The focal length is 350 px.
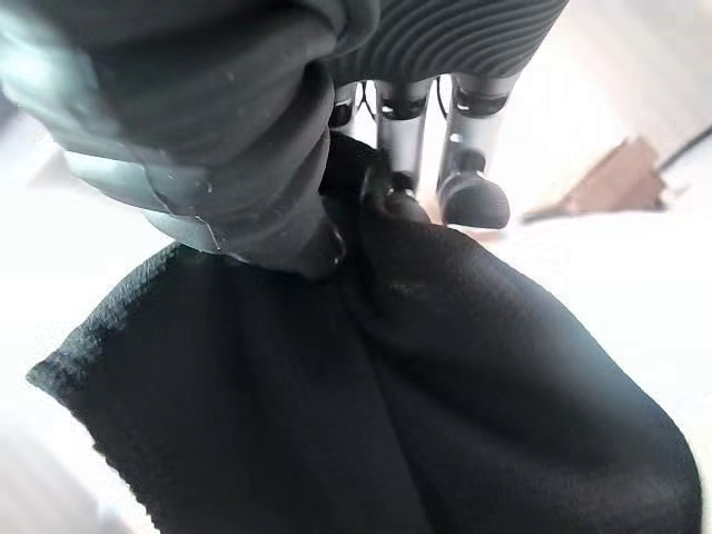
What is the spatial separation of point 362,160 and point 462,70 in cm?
3.7

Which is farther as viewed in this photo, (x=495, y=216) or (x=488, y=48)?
(x=495, y=216)

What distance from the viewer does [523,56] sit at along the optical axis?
8.1 cm

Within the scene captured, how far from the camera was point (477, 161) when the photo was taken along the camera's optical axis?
12.9 centimetres

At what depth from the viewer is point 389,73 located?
8.5cm

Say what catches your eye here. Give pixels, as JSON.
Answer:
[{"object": "dark cloth", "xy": [391, 411]}]

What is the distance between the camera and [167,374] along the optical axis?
66 mm

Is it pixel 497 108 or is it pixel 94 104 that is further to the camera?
pixel 497 108

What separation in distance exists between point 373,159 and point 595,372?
82 mm

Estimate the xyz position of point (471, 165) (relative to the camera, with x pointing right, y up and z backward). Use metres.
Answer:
(0.048, 0.044, -0.129)

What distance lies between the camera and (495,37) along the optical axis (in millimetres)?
73

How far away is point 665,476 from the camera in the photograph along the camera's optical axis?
0.074m

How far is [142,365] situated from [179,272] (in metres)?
0.021

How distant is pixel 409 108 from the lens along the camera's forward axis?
113 millimetres

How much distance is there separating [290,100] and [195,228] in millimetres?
28

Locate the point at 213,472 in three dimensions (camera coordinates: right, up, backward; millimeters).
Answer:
(-23, -34, -63)

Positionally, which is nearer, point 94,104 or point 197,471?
point 94,104

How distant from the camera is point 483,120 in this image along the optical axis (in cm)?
11.4
